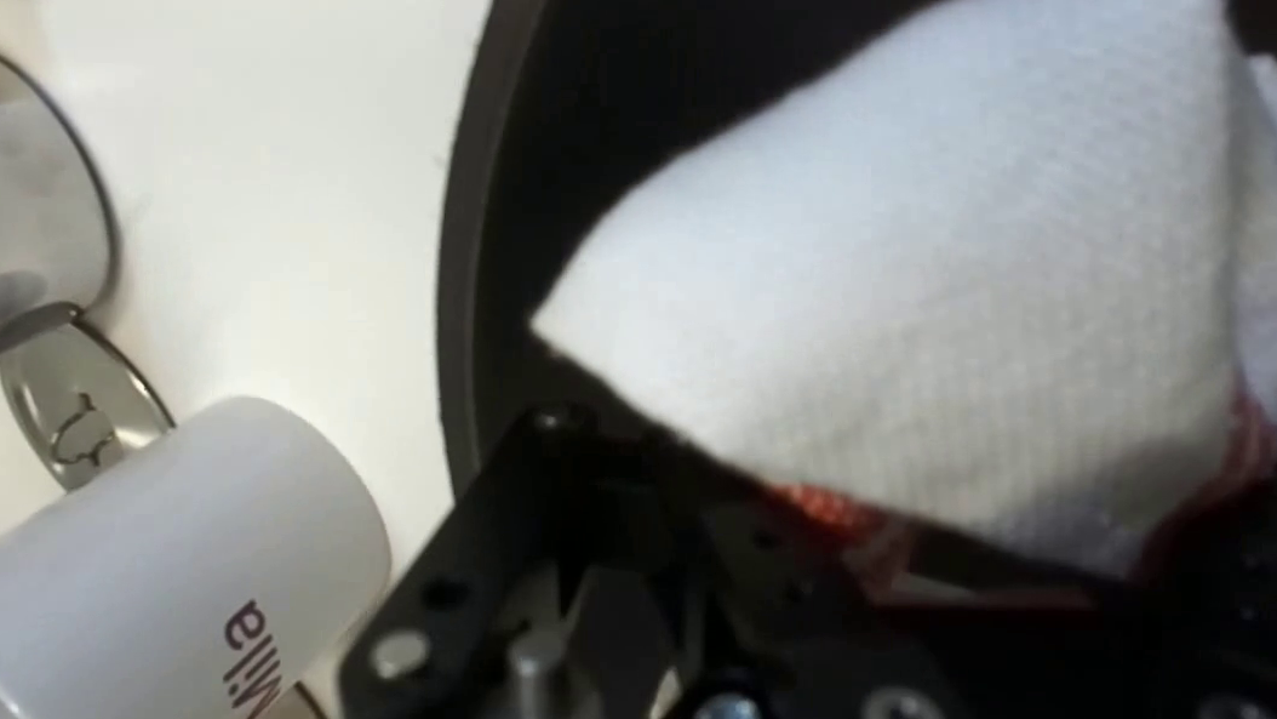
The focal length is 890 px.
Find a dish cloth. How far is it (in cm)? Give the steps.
Position in the image: (929, 295)
Opposite edges: (736, 466), (1275, 140)
Span in the image = sqrt((1275 - 736)^2 + (466 - 140)^2) = 630 px
Actual span ≈ 7.7 cm
Distance = focal length * actual span / span in the image = 890 * 7.7 / 630 = 10.9 cm
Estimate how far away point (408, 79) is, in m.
0.198
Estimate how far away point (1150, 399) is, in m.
0.106
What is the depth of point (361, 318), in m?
0.241
